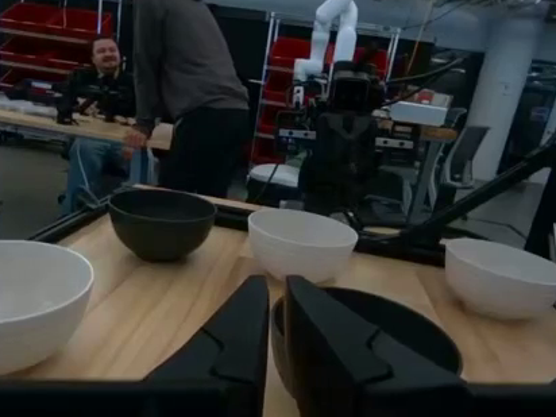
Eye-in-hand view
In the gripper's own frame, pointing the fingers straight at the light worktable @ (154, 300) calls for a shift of 11.6 cm left and 20.4 cm down.
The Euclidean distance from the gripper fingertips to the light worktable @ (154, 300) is 42.7 cm.
